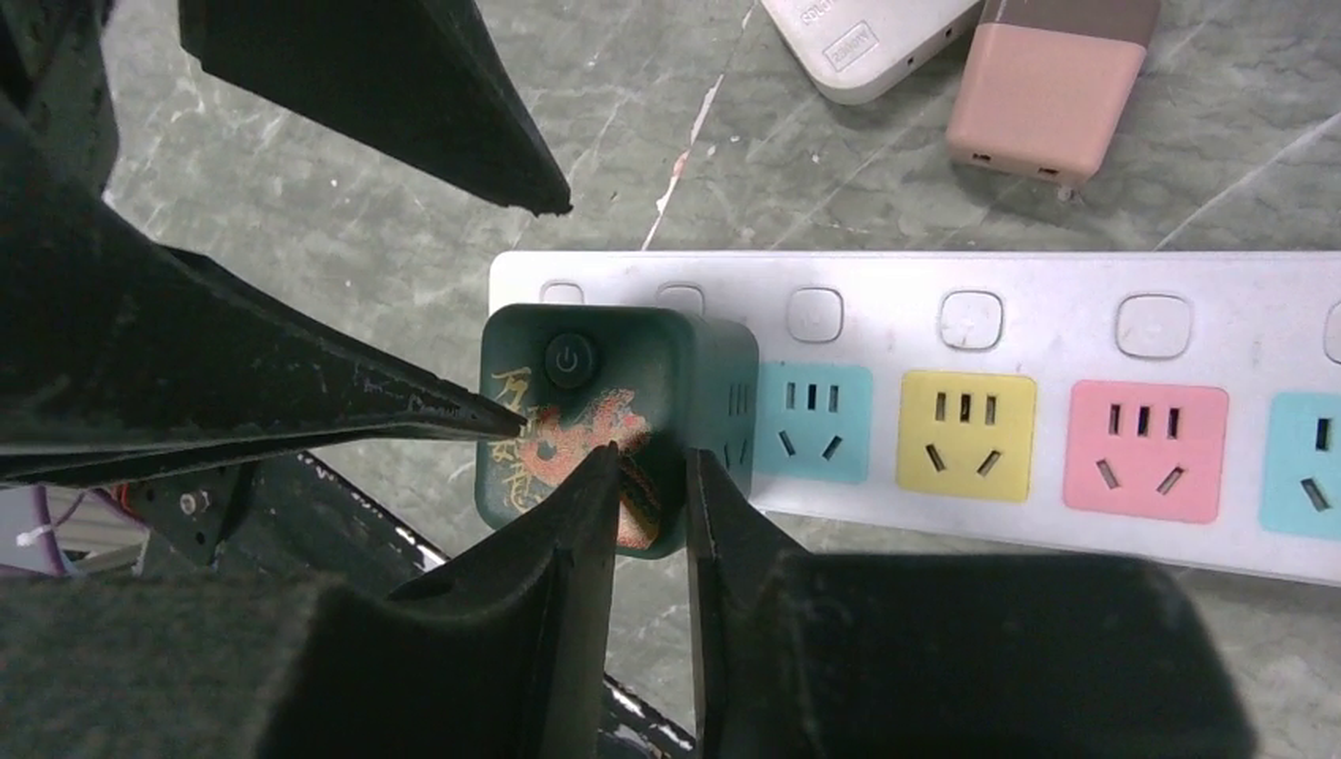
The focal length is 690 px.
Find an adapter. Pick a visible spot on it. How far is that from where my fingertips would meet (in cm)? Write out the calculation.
Where the fingertips would meet: at (656, 462), depth ≈ 14.9 cm
Adapter: at (1058, 48), depth ≈ 17.6 cm
Ahead = object depth - fingertip depth = 17.6 - 14.9 = 2.7 cm
Right of the fingertips ≈ 10.3 cm
Down from the fingertips ≈ -10.3 cm
Total distance = √(ahead² + right² + down²) = √(2.7² + 10.3² + (-10.3)²) = 14.8 cm
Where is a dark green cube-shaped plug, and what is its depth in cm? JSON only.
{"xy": [630, 375], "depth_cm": 15.2}
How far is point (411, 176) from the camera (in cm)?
28.4
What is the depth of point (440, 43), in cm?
11.2
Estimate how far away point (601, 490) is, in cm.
11.7
